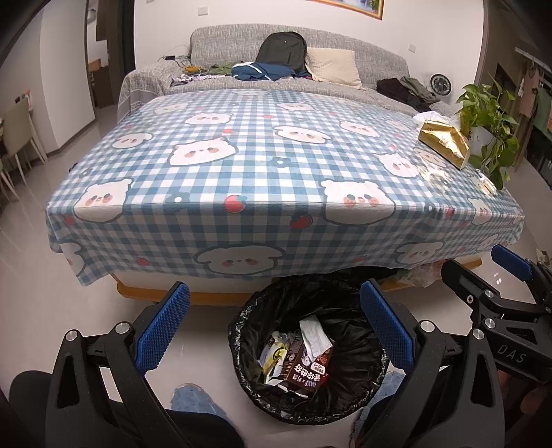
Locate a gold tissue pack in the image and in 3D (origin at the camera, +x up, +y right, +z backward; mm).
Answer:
(445, 143), at (224, 462, -400)

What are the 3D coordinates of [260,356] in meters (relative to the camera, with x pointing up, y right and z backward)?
(-0.302, -0.030, -0.425)

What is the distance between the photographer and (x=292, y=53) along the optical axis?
3.857 feet

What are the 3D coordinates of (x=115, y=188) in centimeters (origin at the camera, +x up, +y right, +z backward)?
(5.2, -21.8, -22.8)

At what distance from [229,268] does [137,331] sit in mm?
248

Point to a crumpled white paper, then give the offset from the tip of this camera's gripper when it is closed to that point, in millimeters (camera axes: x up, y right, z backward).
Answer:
(314, 334), offset (-215, 93, -307)

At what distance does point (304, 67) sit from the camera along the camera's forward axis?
1.235 m

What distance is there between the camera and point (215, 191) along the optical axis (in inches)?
9.19

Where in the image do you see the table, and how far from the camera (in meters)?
(242, 165), 0.273 meters

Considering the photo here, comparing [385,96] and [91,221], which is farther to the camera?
[385,96]

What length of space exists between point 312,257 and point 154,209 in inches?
8.86

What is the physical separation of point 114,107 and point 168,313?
3895mm

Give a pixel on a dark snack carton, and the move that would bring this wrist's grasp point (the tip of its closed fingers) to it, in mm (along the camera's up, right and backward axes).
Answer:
[305,367], offset (-277, 70, -260)

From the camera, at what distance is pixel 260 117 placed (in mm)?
413

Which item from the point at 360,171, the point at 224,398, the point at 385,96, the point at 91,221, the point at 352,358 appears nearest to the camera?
the point at 91,221

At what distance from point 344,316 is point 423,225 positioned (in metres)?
0.250

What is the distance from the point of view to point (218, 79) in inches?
39.86

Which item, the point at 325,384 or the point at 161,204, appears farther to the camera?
the point at 325,384

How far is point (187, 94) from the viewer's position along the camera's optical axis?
1.878ft

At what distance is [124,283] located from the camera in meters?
0.414

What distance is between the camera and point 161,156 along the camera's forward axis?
11.21 inches

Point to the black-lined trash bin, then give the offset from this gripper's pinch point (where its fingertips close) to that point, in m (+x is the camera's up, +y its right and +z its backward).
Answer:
(242, 331), offset (-0.137, -0.052, -0.184)
